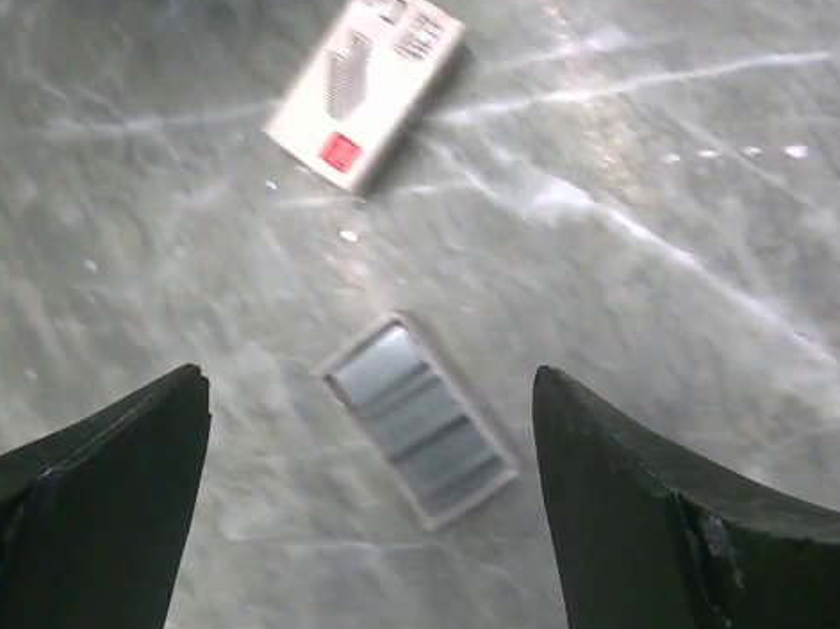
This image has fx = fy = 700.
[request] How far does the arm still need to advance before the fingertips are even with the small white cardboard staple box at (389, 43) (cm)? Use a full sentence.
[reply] The forward distance from the fingertips along the gripper's axis to the small white cardboard staple box at (389, 43) is 8.9 cm.
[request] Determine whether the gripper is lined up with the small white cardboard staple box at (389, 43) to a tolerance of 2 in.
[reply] Yes.
